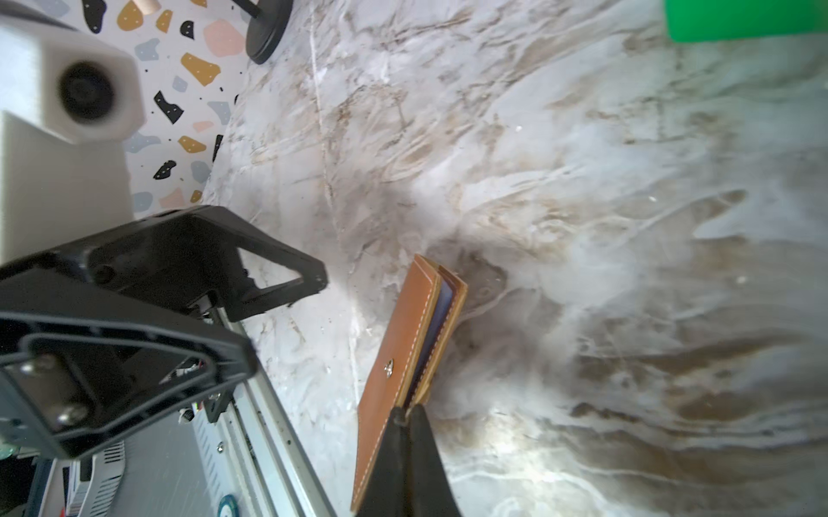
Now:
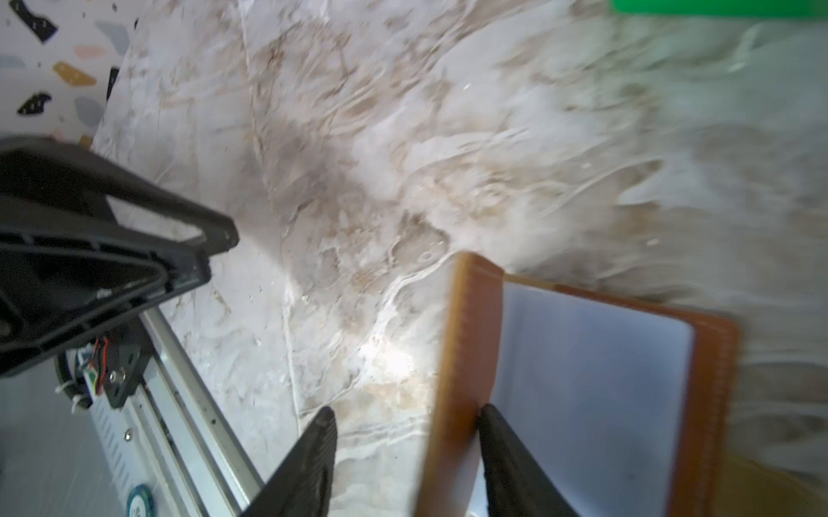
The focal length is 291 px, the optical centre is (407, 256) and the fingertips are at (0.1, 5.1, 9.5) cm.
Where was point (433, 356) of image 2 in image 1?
[494, 394]
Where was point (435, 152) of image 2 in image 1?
[489, 191]
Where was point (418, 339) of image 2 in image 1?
[478, 376]
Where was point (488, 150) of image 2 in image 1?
[544, 187]
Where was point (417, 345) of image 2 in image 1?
[477, 381]
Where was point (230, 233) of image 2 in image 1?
[321, 276]
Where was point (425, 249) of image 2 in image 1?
[483, 285]
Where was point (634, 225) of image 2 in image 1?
[717, 261]
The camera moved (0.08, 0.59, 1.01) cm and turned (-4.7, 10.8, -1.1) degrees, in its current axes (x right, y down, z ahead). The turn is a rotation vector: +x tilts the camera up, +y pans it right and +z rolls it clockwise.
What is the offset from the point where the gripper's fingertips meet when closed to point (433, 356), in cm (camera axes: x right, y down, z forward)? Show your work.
In image 1: (494, 394)
Lens distortion: small
Corrected for the turn = (494, 394) rotated by (4.7, -10.8, 1.1) degrees = (433, 363)
Shift in y = 363 − 356 = 7 px, too small to triangulate
Estimated depth ≈ 15.1 cm
Right of the camera ≈ 1.3 cm
Down from the camera ≈ 4.9 cm
Offset = (right, down, depth) − fingertips = (1.3, 4.9, 15.1) − (0.1, 5.1, 9.5) = (1.2, -0.2, 5.6) cm
Between the fingers? no
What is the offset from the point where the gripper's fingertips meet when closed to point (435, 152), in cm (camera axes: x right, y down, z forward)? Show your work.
In image 1: (489, 191)
Lens distortion: small, but non-square pixels can throw off triangulation
Estimated depth ≈ 16.6 cm
Right of the camera ≈ 1.6 cm
Down from the camera ≈ -5.6 cm
Offset = (right, down, depth) − fingertips = (1.6, -5.6, 16.6) − (0.1, 5.1, 9.5) = (1.5, -10.7, 7.1) cm
Between the fingers? no
